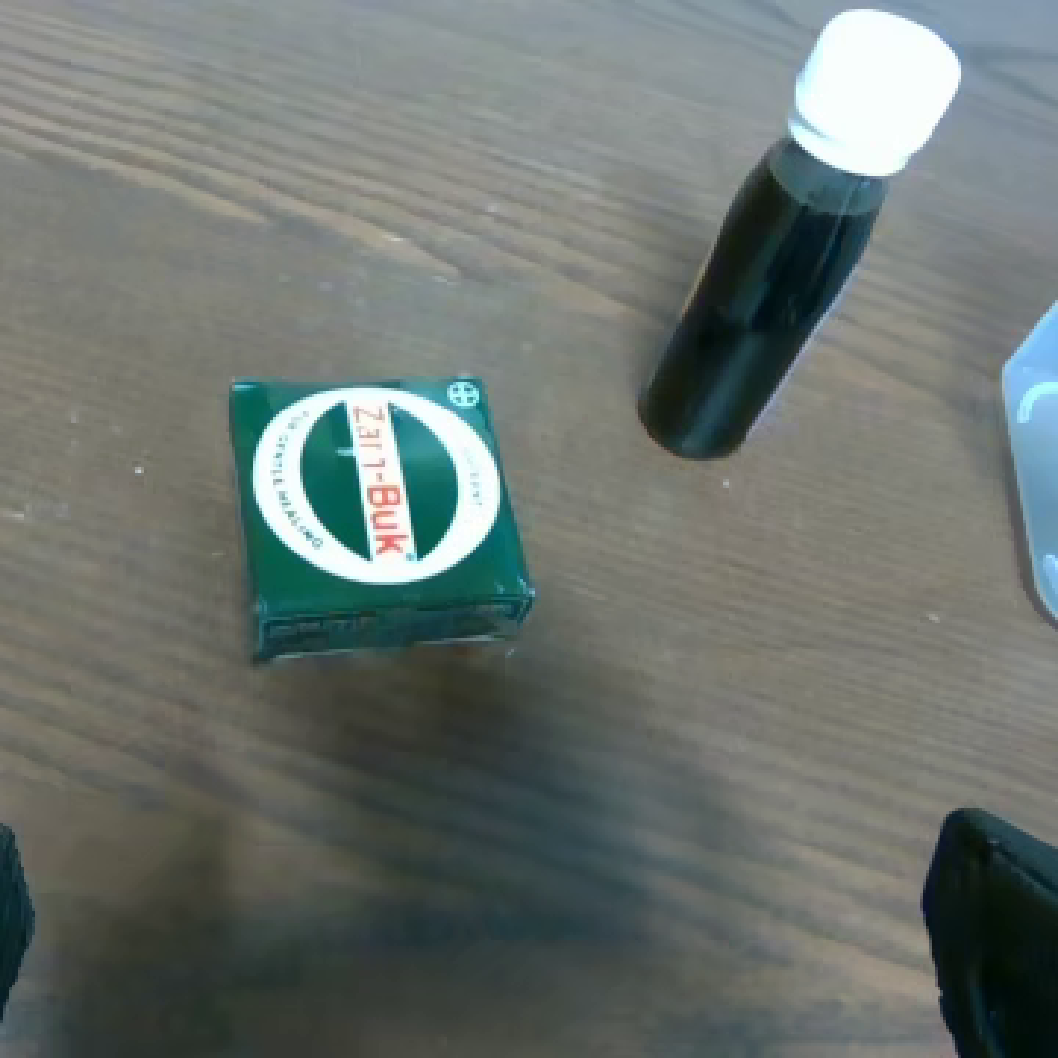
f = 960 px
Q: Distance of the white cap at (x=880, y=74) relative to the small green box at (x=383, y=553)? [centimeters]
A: 14.2cm
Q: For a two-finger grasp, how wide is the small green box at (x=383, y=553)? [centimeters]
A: 5.9cm
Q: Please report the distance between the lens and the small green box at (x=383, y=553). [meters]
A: 0.206m
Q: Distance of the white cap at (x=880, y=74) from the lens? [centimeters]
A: 19.3cm
